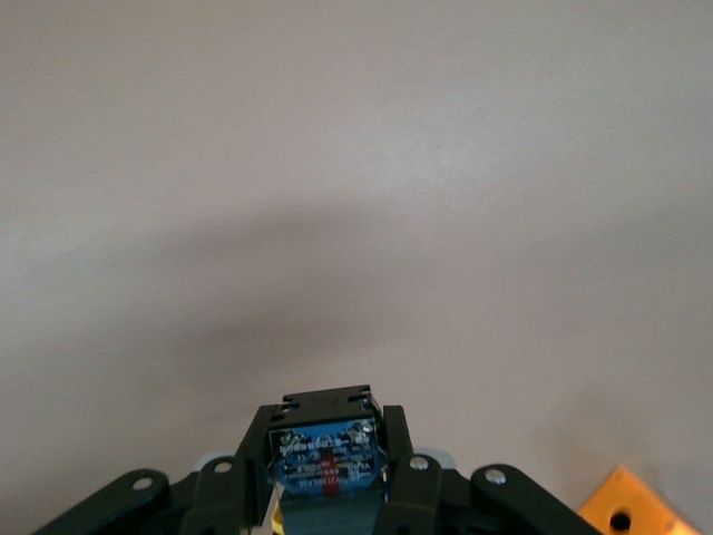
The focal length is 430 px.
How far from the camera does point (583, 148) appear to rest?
36.2 cm

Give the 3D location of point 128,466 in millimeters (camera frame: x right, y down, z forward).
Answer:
(-216, 185, 399)

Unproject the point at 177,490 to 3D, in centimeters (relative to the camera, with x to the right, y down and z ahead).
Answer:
(-4.8, 5.9, 11.4)

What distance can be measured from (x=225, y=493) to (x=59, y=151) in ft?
1.180

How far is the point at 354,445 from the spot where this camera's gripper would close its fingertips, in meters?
0.028

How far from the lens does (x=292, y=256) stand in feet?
1.216

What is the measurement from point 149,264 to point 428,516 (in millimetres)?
345

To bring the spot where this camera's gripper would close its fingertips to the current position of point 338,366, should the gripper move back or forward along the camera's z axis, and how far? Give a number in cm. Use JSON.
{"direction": "forward", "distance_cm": 22.4}

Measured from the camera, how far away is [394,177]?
0.362 metres

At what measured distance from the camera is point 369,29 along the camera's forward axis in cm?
34.1

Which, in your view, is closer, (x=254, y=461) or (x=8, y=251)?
(x=254, y=461)

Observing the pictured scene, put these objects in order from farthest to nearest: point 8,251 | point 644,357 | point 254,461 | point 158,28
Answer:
point 644,357 > point 8,251 > point 158,28 > point 254,461

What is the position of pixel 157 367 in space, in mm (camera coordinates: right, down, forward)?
(-180, 88, 384)

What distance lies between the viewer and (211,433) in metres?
0.396

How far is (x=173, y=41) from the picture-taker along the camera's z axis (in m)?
0.339

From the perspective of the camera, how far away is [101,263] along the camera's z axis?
0.367 meters

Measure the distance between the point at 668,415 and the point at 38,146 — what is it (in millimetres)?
608

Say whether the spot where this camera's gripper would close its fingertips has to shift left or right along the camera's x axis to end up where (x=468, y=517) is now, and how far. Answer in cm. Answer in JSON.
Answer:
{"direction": "right", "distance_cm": 3.7}

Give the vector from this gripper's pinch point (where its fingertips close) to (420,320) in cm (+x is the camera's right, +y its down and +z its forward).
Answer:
(6.5, -1.4, 21.9)

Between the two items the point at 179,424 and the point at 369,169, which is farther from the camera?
the point at 179,424

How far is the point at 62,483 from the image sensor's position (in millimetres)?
400

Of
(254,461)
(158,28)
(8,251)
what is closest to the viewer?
(254,461)

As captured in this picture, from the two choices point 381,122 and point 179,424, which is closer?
point 381,122

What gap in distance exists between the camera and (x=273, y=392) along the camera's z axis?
39.1cm

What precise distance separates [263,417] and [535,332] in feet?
1.008

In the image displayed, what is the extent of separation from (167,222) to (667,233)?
1.422 feet

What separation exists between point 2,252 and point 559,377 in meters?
0.502
